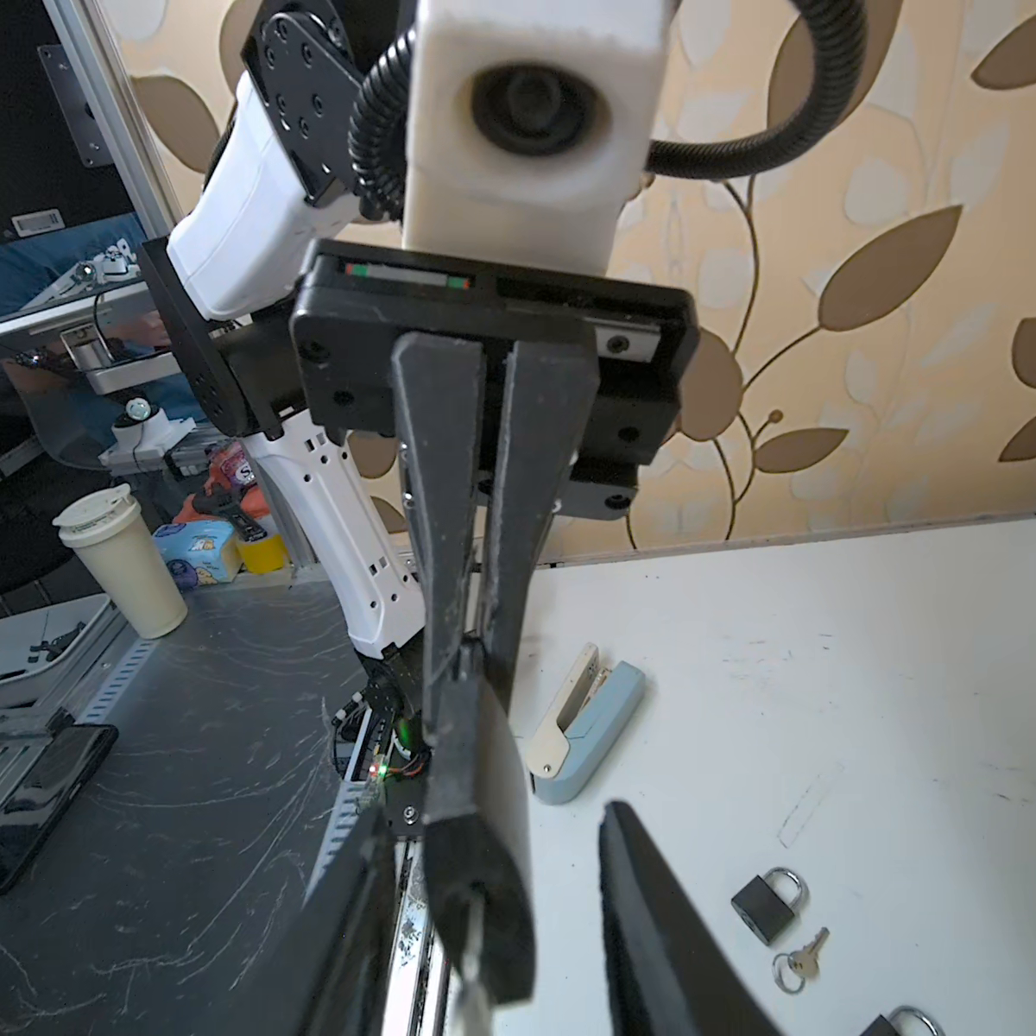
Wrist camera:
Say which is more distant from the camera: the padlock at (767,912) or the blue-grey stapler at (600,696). the blue-grey stapler
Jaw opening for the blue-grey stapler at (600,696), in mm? approximately 62mm
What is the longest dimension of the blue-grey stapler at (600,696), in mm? approximately 141mm
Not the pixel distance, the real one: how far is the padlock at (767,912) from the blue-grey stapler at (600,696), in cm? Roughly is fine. approximately 20cm
